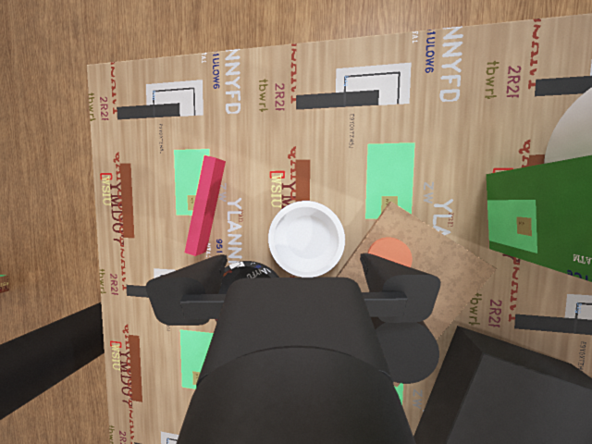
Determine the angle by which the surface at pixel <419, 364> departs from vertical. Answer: 90 deg
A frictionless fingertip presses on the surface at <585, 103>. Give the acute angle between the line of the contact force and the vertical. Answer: 86 deg
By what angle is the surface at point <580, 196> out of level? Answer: 90 deg
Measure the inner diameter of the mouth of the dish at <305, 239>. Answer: 0.058 meters
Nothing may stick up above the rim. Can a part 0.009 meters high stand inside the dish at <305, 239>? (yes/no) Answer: Yes
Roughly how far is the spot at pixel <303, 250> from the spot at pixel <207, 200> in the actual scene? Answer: 0.100 meters
